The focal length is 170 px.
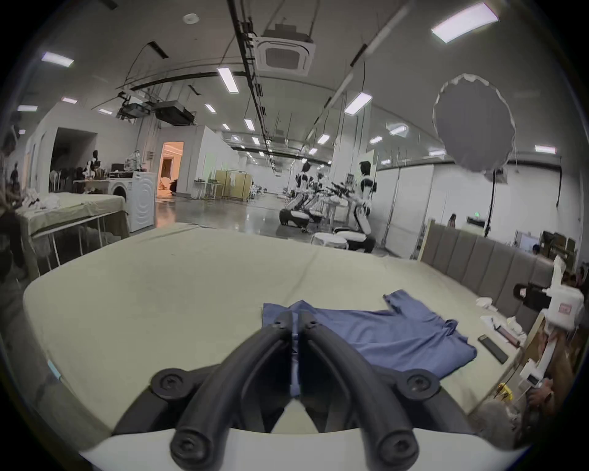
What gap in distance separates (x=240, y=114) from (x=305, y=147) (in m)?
3.608

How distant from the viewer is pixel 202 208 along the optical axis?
4.692 meters

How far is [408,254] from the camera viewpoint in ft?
8.699

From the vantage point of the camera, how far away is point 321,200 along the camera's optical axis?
15.850 ft

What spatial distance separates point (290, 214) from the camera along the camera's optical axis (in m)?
3.899

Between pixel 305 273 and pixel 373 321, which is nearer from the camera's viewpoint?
pixel 373 321

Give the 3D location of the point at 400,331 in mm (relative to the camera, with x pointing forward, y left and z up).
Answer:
(385, -300, -272)

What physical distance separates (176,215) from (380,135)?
8709mm

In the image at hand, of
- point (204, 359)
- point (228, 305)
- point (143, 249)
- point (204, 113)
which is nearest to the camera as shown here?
point (204, 359)

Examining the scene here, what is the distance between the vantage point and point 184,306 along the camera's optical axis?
0.359 meters

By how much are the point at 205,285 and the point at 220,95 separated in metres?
8.755

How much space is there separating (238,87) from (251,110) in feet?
10.825

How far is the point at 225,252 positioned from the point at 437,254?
4.766 feet

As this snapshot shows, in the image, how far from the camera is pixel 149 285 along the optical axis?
1.265ft

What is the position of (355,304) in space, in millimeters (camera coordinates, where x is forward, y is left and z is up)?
(522, -198, -226)

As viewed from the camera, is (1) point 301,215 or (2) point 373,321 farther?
(1) point 301,215

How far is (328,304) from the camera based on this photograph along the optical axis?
1.656 ft

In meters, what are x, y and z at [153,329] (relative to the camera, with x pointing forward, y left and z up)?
(0.253, 0.299, -0.199)

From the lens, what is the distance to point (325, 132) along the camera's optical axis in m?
6.495

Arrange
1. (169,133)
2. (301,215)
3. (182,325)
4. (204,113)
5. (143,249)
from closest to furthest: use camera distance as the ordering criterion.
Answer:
(182,325)
(143,249)
(301,215)
(169,133)
(204,113)

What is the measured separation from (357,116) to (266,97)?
13.374ft

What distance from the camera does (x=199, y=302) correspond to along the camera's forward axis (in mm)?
393

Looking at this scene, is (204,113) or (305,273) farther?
(204,113)
